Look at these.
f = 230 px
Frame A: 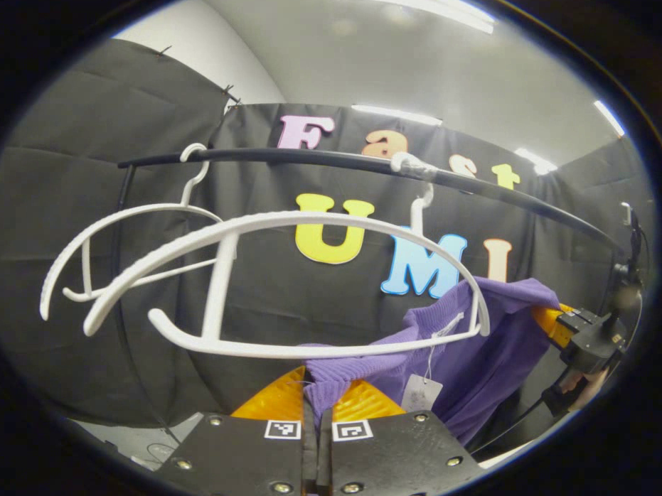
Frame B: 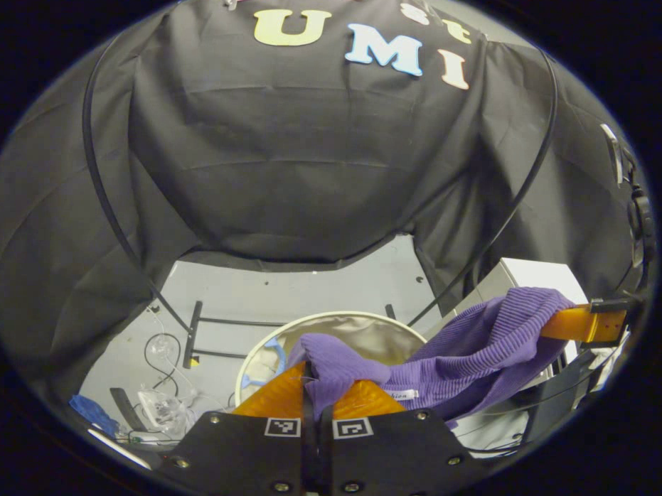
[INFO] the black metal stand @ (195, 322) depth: 833 millimeters
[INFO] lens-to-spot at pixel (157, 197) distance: 778 millimeters
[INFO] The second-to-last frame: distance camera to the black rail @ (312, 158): 222 millimeters
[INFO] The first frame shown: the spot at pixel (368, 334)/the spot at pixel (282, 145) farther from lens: the spot at pixel (282, 145)
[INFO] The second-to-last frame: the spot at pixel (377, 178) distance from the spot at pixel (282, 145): 496 millimeters
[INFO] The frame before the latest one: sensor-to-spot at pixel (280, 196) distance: 959 millimeters
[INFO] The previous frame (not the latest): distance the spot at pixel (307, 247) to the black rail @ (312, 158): 710 millimeters
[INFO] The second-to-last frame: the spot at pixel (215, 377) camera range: 848 millimeters
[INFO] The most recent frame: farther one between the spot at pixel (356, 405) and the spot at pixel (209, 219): the spot at pixel (209, 219)
